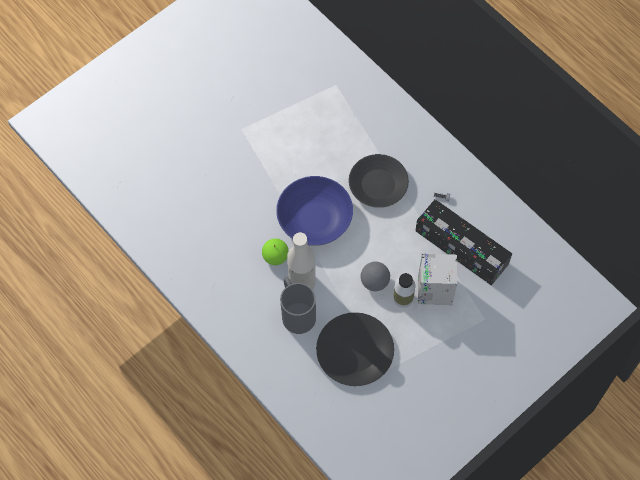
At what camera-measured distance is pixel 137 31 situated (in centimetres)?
313.7

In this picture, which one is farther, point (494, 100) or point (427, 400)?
point (494, 100)

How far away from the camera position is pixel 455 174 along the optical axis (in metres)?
2.963

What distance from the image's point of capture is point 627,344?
2.824 m

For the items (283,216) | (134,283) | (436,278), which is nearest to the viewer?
(436,278)

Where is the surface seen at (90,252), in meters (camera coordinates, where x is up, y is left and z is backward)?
(-0.036, 0.669, -3.674)

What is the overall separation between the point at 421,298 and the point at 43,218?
4.614 ft

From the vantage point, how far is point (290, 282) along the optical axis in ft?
9.013

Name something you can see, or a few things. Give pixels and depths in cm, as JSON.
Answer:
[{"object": "plate", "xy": [355, 349], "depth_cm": 278.1}, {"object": "bottle", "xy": [404, 290], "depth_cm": 274.7}]

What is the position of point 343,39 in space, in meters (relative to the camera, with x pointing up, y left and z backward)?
(0.496, -0.058, -3.121)

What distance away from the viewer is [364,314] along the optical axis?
2.803m

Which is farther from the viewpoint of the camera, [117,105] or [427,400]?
[117,105]

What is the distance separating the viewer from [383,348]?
2.775 meters

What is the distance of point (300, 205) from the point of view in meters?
2.928

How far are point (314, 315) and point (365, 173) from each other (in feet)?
1.298

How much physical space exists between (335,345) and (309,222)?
306 mm

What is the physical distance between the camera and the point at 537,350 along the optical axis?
9.122ft

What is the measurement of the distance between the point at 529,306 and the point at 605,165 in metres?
0.356
